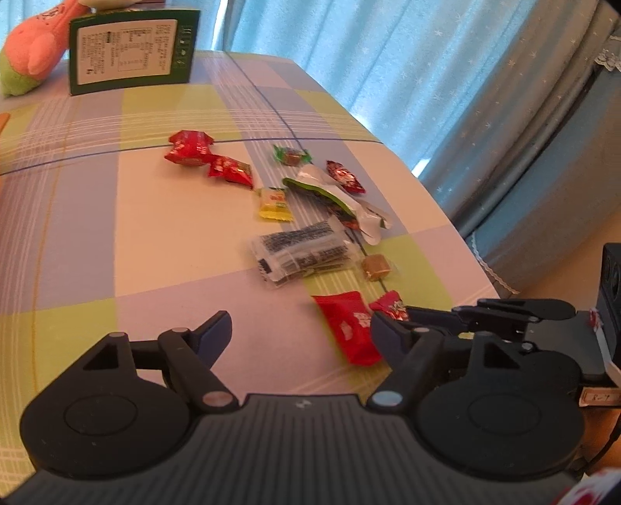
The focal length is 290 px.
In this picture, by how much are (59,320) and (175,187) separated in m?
0.162

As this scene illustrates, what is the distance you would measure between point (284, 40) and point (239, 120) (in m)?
0.469

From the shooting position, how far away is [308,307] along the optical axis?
222 mm

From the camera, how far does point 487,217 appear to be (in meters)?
1.104

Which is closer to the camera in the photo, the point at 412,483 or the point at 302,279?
the point at 412,483

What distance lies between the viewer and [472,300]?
0.286 meters

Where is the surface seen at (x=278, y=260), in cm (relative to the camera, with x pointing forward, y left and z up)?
(21.5, 1.8, -1.1)

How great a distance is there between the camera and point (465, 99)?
2.529 ft

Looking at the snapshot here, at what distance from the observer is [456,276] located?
302 mm

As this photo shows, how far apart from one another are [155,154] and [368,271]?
0.812ft

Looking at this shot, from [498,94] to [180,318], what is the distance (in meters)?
1.193

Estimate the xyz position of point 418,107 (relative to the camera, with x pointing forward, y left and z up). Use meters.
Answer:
(0.806, -0.370, 0.445)

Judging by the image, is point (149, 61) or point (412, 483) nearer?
point (412, 483)

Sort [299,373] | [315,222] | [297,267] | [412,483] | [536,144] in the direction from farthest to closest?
[536,144] → [315,222] → [297,267] → [299,373] → [412,483]

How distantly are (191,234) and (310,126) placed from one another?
0.264 meters

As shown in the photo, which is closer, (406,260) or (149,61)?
(406,260)

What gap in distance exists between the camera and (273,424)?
52 millimetres

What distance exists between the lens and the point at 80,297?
161 millimetres

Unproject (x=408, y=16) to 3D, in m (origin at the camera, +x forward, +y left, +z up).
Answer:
(0.583, -0.296, 0.643)

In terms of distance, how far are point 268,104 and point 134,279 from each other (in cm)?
33.7

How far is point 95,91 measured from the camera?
1.025 feet

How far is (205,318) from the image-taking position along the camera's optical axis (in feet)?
0.623

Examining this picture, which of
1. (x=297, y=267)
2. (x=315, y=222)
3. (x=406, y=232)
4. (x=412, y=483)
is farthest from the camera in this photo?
(x=406, y=232)
